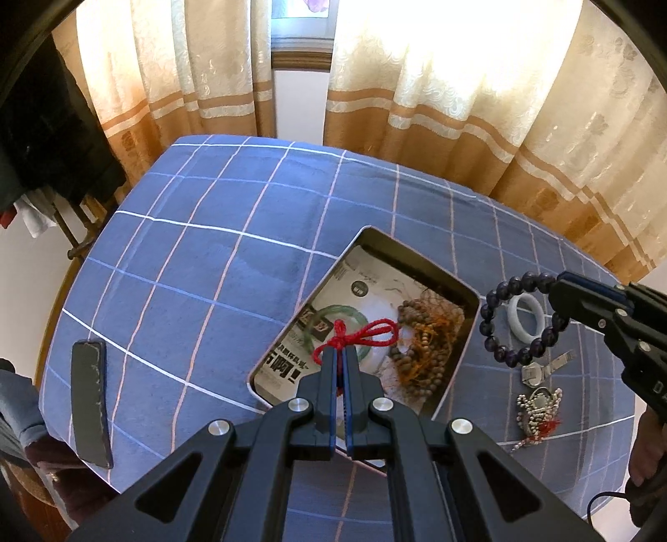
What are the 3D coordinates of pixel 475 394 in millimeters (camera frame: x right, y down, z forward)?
(155, 119, 237)

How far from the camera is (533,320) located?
0.29 m

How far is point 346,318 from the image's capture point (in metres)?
0.26

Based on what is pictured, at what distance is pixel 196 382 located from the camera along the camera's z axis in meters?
0.21

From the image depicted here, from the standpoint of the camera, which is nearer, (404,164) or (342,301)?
(342,301)

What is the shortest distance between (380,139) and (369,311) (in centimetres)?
59.3

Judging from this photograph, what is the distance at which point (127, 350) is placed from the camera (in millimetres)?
213

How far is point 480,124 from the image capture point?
0.55 metres

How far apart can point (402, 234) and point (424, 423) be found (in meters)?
0.28

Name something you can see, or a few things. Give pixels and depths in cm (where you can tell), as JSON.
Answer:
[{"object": "open metal box", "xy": [473, 302], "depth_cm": 24.6}, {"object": "white jade bangle", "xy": [526, 317]}, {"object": "dark purple bead bracelet", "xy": [496, 329]}, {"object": "green bangle", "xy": [329, 311]}, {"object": "red tassel", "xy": [547, 428]}, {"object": "silver watch", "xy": [540, 370], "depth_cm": 24.6}]

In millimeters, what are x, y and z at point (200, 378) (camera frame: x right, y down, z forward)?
(-133, 90, 216)

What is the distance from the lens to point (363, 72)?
0.47m

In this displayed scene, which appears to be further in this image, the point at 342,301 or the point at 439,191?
the point at 439,191

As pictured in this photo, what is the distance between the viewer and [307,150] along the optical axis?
0.37 m

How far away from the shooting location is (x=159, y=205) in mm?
304

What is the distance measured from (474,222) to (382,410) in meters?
0.36

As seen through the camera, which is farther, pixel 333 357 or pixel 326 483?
pixel 326 483

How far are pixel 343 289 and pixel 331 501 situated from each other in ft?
0.72
